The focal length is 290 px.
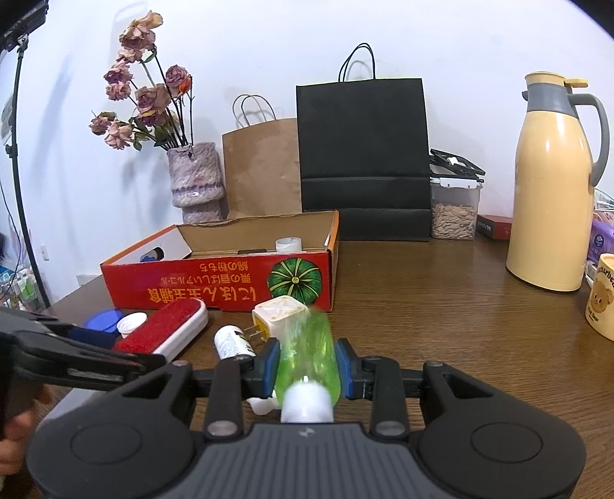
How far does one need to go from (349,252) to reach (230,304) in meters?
0.245

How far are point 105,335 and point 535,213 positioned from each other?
53.1 centimetres

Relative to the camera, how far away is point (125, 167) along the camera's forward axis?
0.768 meters

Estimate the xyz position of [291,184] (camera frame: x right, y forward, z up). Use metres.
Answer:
(-0.037, 0.591, 0.199)

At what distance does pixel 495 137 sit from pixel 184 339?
718 mm

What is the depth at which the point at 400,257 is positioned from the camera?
45.2 centimetres

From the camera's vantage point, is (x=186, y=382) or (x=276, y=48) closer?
(x=186, y=382)

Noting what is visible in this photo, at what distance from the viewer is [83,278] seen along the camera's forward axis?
1.052 m

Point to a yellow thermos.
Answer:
(553, 184)

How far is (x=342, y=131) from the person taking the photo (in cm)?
49.5

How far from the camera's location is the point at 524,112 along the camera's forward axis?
44.4cm

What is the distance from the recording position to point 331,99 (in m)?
0.476

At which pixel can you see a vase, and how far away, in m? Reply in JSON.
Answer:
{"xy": [195, 180], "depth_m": 0.599}

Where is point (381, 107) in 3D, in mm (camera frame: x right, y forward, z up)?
(137, 456, 321)

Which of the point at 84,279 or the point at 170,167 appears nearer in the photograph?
the point at 170,167

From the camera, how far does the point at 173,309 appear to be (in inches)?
11.19

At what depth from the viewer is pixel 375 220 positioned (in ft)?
1.766

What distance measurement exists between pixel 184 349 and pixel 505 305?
0.367 m

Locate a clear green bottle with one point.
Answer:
[309,357]

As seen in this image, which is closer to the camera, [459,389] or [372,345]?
[459,389]
